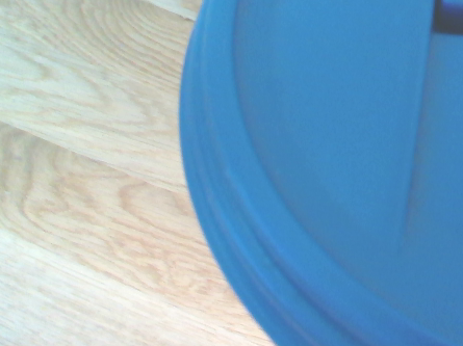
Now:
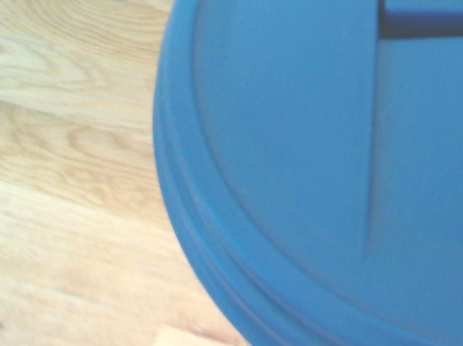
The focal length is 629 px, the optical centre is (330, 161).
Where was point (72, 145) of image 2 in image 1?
[124, 206]
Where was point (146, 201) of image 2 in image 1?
[208, 288]
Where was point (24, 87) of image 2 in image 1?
[70, 126]
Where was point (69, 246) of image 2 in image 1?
[112, 342]
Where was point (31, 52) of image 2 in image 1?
[81, 80]
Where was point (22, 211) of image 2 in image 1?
[59, 289]
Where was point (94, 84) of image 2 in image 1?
[153, 128]
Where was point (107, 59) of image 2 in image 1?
[171, 96]
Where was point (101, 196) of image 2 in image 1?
[155, 277]
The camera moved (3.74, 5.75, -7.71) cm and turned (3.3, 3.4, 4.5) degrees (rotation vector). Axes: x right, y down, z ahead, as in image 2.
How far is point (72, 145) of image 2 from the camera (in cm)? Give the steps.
Same point in image 1: (124, 206)
Lens distortion: small
Corrected for the turn = (124, 206) rotated by (-3.3, -3.4, -4.5) degrees = (86, 262)
Parallax in y = 262 - 145 = 117 px
Pixels from centre = 262 - 161 = 101 px
Depth = (focal length * move down - pixels from centre * move ahead) / parallax = (629 * 5.75 - 101 * (-7.71)) / 117 = (3616.75 - (-778.71)) / 117 = 4395.46 / 117 = 37.6 cm
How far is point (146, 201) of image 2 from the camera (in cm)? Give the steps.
Same point in image 1: (208, 288)
Lens distortion: small
Corrected for the turn = (208, 288) rotated by (-3.3, -3.4, -4.5) degrees = (179, 339)
Parallax in y = 339 - 201 = 138 px
Pixels from centre = 339 - 161 = 178 px
Depth = (focal length * move down - pixels from centre * move ahead) / parallax = (629 * 5.75 - 178 * (-7.71)) / 138 = (3616.75 - (-1372.38)) / 138 = 4989.13 / 138 = 36.2 cm
